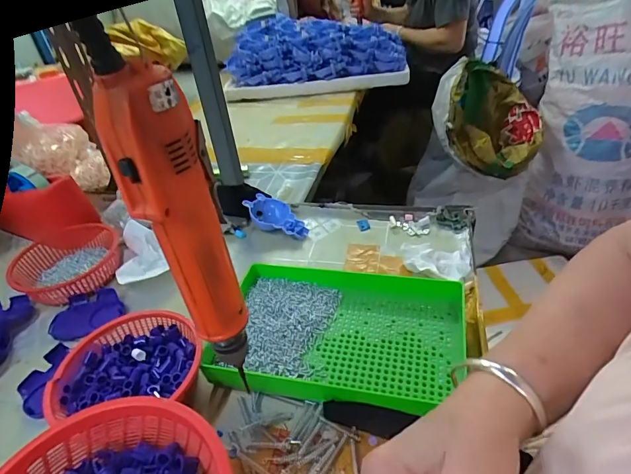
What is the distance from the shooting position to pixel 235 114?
3.591 feet

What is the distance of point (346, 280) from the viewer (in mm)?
462

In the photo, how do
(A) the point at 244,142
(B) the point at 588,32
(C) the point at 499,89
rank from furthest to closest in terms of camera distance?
(C) the point at 499,89, (B) the point at 588,32, (A) the point at 244,142

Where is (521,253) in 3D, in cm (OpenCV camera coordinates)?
(74.5, 6.1, 147.0)

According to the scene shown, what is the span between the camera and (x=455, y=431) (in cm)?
22.6

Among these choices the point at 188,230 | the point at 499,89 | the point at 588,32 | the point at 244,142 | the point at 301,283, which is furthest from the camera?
the point at 499,89

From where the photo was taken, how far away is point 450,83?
3.864 ft

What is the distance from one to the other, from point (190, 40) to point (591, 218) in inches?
52.69

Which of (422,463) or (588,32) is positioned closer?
(422,463)

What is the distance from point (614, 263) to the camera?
317 millimetres

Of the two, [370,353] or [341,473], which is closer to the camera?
[341,473]

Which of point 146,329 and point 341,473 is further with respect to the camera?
point 146,329

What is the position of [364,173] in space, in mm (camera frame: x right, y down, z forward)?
(213, -277, 1780)

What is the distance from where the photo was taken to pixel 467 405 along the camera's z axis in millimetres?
239

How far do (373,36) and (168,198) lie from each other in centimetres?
110.9

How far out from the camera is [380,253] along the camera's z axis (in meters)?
0.538

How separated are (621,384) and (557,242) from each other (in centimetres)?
143.3

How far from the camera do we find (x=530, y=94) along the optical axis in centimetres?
223.1

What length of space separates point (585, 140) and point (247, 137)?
0.990m

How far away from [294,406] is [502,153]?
3.602ft

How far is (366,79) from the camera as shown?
116.0 centimetres

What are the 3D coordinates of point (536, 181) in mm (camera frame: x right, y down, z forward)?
(767, -191, 1409)

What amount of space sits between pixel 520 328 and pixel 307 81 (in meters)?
1.006
